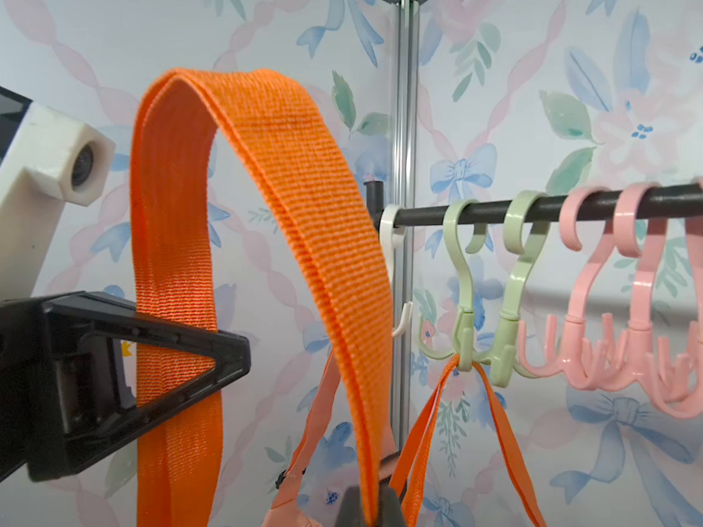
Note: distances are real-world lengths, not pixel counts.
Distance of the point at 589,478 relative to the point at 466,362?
About 30.6 cm, straight-line.

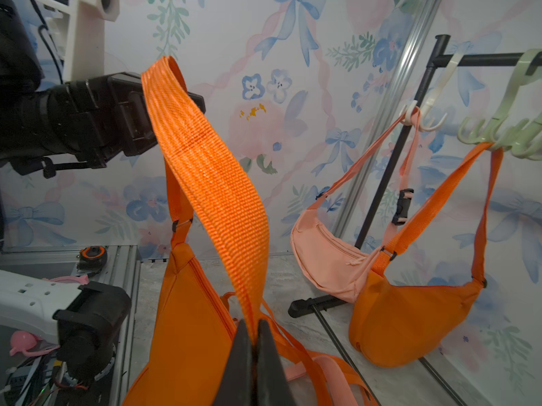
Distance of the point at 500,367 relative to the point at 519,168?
About 40.6 cm, straight-line.

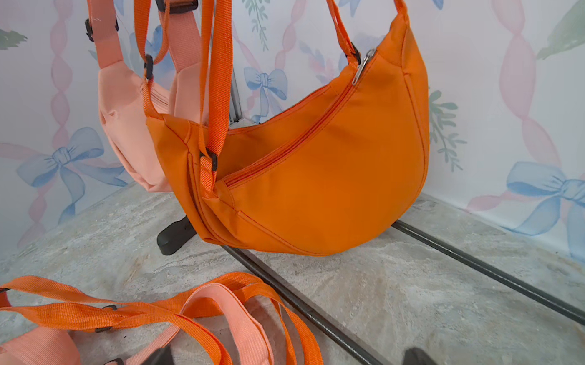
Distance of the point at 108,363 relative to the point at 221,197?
About 22.3 cm, straight-line.

